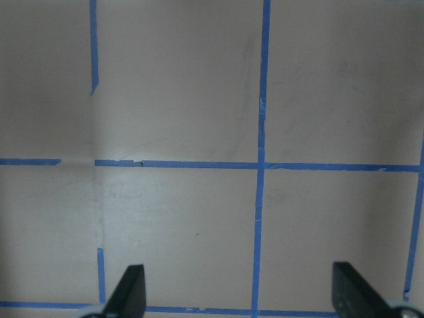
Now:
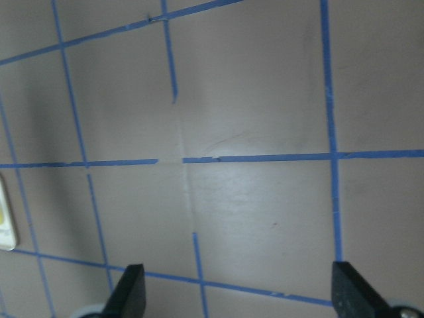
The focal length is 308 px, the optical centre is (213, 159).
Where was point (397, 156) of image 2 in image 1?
[313, 168]
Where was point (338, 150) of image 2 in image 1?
[265, 160]
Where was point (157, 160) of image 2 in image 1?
[59, 161]
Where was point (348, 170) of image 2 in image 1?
[272, 180]
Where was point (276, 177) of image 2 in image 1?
[203, 185]
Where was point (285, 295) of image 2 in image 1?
[201, 309]
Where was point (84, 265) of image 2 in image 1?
out of view
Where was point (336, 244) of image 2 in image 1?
[256, 251]
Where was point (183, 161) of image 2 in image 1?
[96, 163]
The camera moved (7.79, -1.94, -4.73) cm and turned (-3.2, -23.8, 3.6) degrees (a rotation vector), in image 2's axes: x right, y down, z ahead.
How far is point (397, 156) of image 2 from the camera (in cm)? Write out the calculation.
Same point in image 1: (313, 168)
Lens distortion: small
With the camera's turn undone = (313, 168) rotated by (3.2, 23.8, -3.6) degrees = (488, 138)
Shift in x = 488 - 397 = 91 px
Pixels from centre = 488 - 213 = 275 px
Depth = (focal length · move right - pixels from centre · move ahead) / shift = (308 · 7.79 - 275 · (-4.73)) / 91 = (2399.32 - (-1300.75)) / 91 = 3700.07 / 91 = 40.7 cm
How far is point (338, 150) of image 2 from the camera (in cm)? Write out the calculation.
Same point in image 1: (265, 160)
Lens distortion: small
With the camera's turn undone = (265, 160) rotated by (3.2, 23.8, -3.6) degrees = (415, 133)
Shift in x = 415 - 338 = 77 px
Pixels from centre = 415 - 213 = 202 px
Depth = (focal length · move right - pixels from centre · move ahead) / shift = (308 · 7.79 - 202 · (-4.73)) / 77 = (2399.32 - (-955.46)) / 77 = 3354.78 / 77 = 43.6 cm
